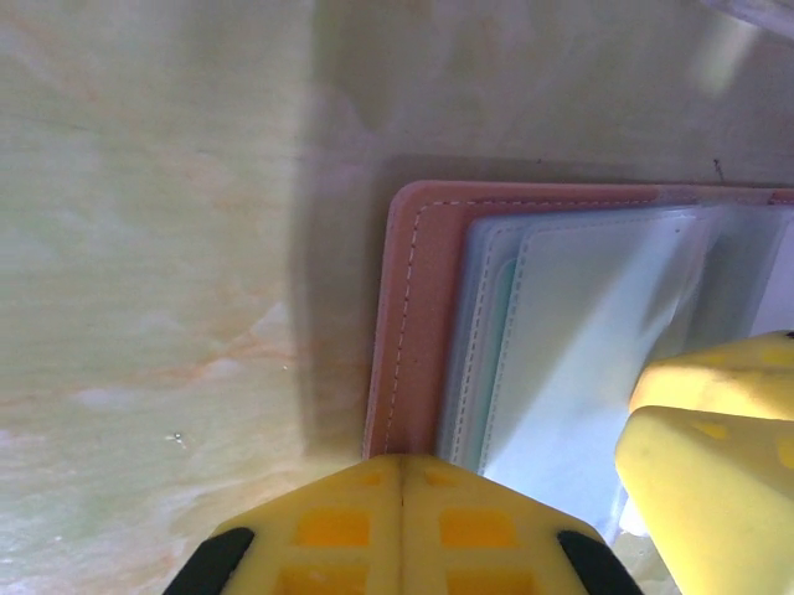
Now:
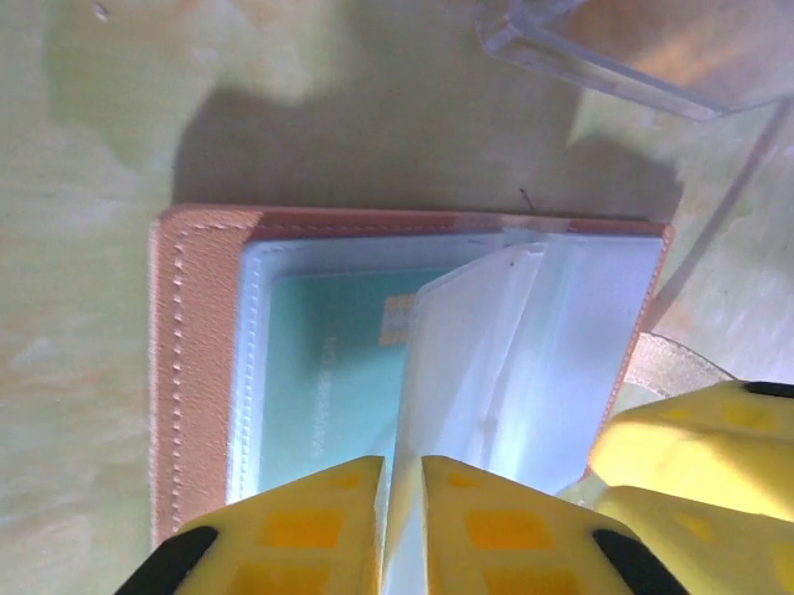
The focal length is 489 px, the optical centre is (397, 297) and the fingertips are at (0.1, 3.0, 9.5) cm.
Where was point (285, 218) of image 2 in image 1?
[508, 194]
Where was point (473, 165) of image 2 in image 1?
[672, 134]
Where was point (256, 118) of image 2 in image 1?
[482, 81]
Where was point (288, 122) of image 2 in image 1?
[509, 84]
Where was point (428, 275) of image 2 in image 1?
[630, 251]
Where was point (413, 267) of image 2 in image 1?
[619, 242]
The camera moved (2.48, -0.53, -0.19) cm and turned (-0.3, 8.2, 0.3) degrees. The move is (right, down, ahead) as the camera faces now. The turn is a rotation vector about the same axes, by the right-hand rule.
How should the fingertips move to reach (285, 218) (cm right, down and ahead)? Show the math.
Match in image 1: (508, 194)
Lens distortion: small
Corrected for the turn = (508, 194) rotated by (0.3, -8.2, -0.3) degrees = (436, 193)
Parallax in x = 436 - 285 = 151 px
Pixels from centre = 436 - 397 = 39 px
Depth = (focal length × move right - pixels from centre × move ahead) / parallax = (489 × 2.48 - 39 × (-0.19)) / 151 = (1212.72 - (-7.41)) / 151 = 1220.13 / 151 = 8.1 cm
Right of the camera = (x - centre x) × depth / focal length = (285 - 397) × 8.1 / 489 = -1.9 cm
Down from the camera = (y - centre y) × depth / focal length = (218 - 297) × 8.1 / 489 = -1.3 cm
From the fingertips = (right, down, depth) - fingertips = (-1.9, -1.3, 8.1) - (0.1, 3.0, 9.5) = (-2.0, -4.3, -1.4) cm
If I closed now, would that point be between the fingertips? no
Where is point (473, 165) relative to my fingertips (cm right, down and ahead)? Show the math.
Match in image 1: (672, 134)
Lens distortion: small
Corrected for the turn = (672, 134) rotated by (0.3, -8.2, -0.3) degrees = (586, 141)
Parallax in x = 586 - 473 = 113 px
Pixels from centre = 586 - 397 = 189 px
Depth = (focal length × move right - pixels from centre × move ahead) / parallax = (489 × 2.48 - 189 × (-0.19)) / 113 = (1212.72 - (-35.91)) / 113 = 1248.63 / 113 = 11.0 cm
Right of the camera = (x - centre x) × depth / focal length = (473 - 397) × 11.0 / 489 = 1.7 cm
Down from the camera = (y - centre y) × depth / focal length = (165 - 297) × 11.0 / 489 = -3.0 cm
From the fingertips = (right, down, depth) - fingertips = (1.7, -3.0, 11.0) - (0.1, 3.0, 9.5) = (1.6, -6.0, 1.5) cm
If I closed now, would that point be between the fingertips? no
